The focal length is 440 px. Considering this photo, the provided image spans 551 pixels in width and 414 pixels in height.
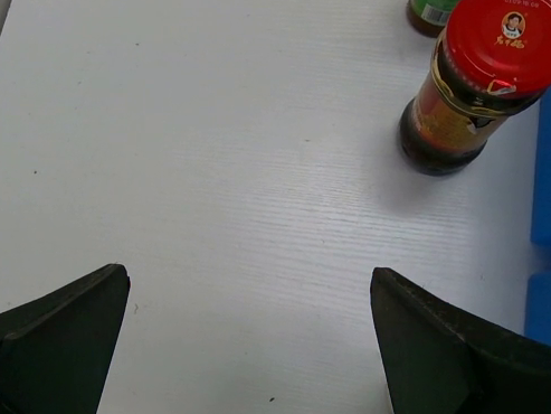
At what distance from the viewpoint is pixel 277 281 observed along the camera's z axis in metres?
0.341

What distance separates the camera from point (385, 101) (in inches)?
14.73

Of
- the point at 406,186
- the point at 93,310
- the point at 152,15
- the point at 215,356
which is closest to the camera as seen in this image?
the point at 93,310

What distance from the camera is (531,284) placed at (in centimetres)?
32.4

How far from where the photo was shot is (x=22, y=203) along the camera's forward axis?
0.371 m

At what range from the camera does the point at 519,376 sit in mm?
62

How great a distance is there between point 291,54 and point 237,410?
11.66 inches

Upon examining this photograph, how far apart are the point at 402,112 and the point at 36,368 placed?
31.5 cm

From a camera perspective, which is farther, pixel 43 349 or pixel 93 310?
pixel 93 310

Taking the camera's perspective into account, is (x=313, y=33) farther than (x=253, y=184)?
Yes

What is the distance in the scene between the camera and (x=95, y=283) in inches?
4.88

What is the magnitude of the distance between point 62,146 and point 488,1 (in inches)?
13.31

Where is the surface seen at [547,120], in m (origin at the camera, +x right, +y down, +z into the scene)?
(0.209, -0.066, 0.344)

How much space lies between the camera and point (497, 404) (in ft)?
0.220

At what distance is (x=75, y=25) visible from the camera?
1.357 feet

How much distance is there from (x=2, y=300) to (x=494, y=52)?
39.1cm

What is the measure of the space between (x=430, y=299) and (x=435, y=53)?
190 mm

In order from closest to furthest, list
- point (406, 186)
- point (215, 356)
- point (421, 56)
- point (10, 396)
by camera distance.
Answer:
1. point (10, 396)
2. point (215, 356)
3. point (406, 186)
4. point (421, 56)

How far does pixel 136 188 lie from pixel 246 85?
0.129 m

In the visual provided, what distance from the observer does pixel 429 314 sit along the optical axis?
3.88 inches

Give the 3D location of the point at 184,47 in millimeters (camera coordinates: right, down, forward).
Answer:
(-82, -143, 399)

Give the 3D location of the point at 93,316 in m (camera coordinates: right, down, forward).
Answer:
(-0.051, 0.031, 0.121)

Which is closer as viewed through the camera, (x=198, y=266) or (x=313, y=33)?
(x=198, y=266)
